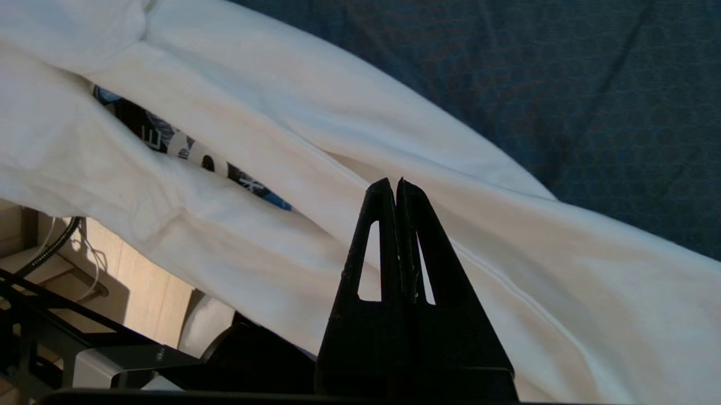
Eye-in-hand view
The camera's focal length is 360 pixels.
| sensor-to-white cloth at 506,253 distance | 0.159 metres |
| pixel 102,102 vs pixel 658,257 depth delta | 0.076 metres |
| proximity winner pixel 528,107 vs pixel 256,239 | Pixel 528,107 |
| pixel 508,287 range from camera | 0.159 metres |
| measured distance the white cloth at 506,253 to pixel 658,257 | 0.054 metres |
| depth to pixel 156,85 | 0.175 metres |
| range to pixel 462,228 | 0.160 metres |
